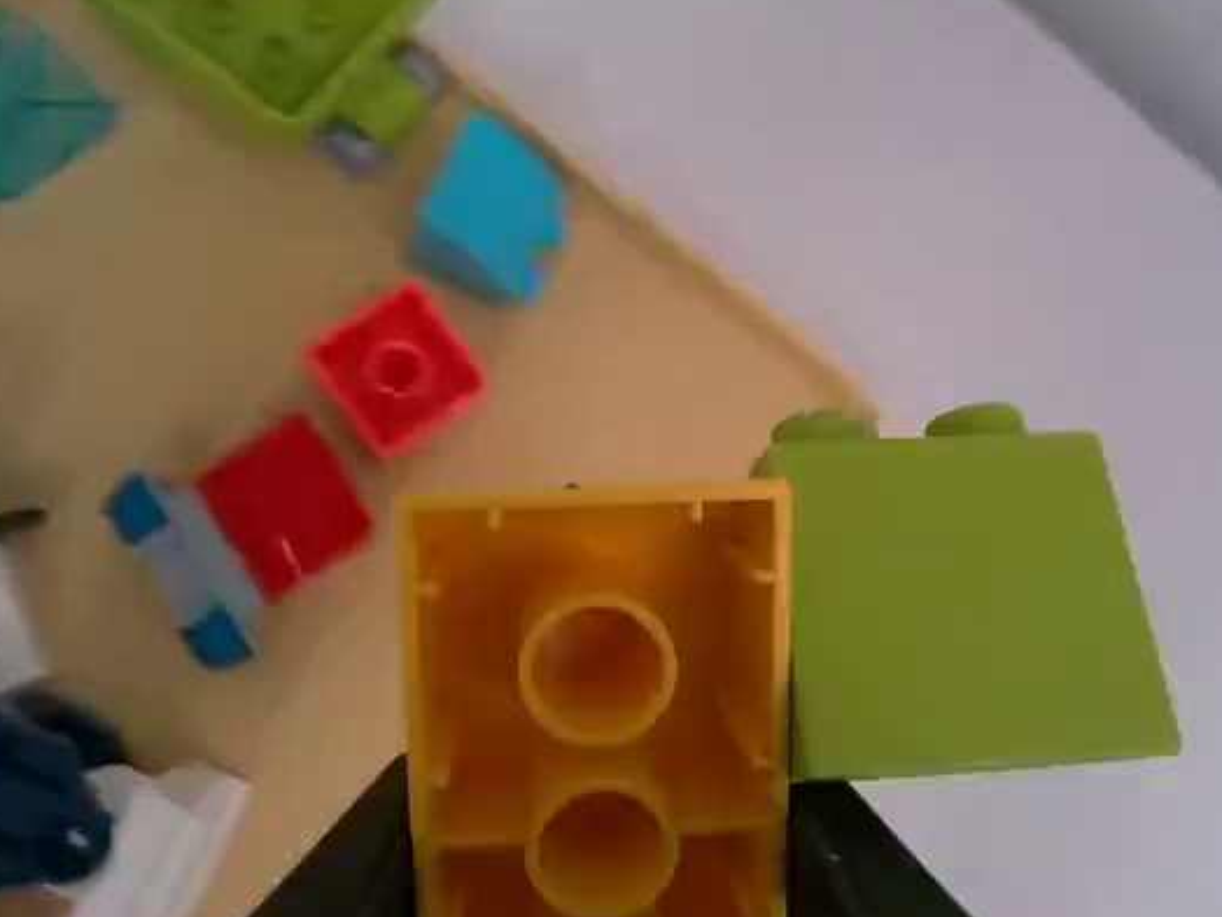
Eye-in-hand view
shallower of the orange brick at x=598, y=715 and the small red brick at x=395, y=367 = orange brick
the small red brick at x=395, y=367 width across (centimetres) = 3.2
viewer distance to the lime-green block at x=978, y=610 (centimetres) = 7.9
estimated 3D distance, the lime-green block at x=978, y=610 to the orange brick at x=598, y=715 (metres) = 0.034
